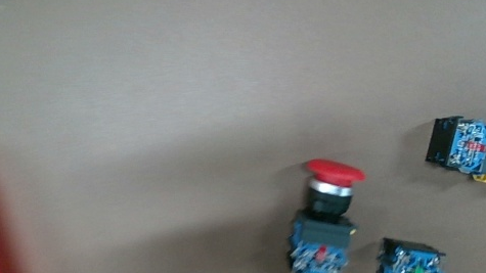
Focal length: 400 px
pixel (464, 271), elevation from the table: 0.0in.
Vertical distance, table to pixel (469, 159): 1.1in.
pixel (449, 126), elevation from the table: 0.7in.
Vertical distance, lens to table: 11.0in.
